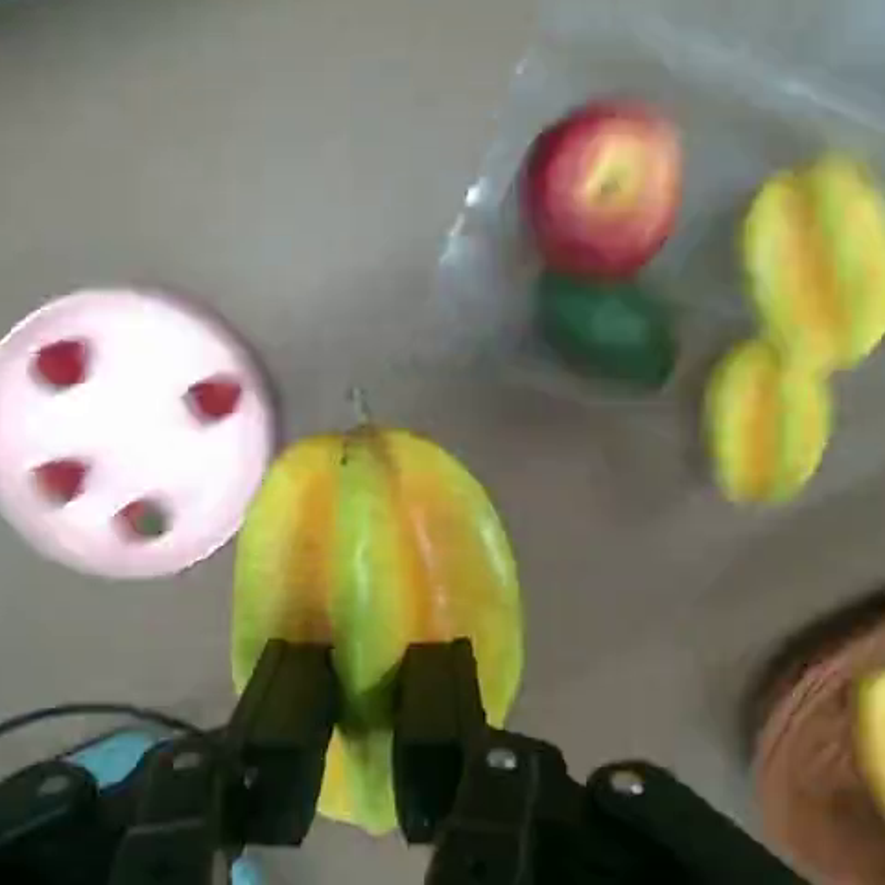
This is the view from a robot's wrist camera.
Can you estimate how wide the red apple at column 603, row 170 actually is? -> 69 mm
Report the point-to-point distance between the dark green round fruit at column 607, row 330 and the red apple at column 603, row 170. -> 115 mm
